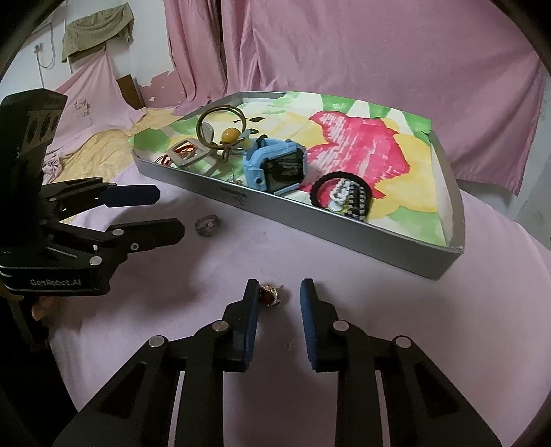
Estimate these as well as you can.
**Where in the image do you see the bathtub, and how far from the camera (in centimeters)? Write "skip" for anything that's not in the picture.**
skip

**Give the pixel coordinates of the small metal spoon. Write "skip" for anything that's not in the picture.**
skip

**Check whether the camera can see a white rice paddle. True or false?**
False.

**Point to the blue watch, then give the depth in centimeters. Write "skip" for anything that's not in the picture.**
x=276, y=165, 15.5 cm

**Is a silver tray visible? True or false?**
True.

